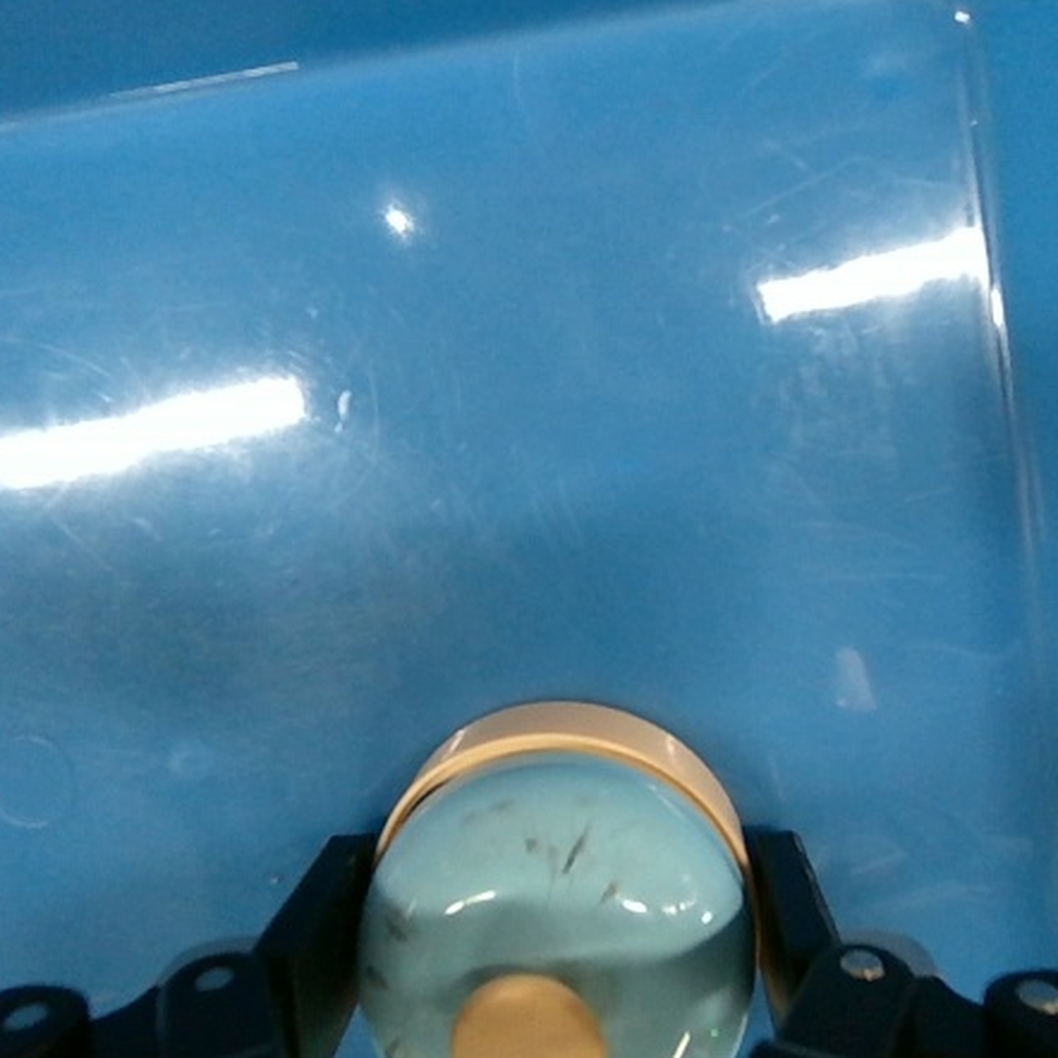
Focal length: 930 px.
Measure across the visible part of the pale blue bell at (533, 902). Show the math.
Actual size ≈ 5.5 cm
Edges: (367, 902), (752, 902)
Size in the image = 752 - 367 = 385 px
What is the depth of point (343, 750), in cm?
15.6
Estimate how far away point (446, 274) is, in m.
0.147
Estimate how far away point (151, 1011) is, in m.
0.112
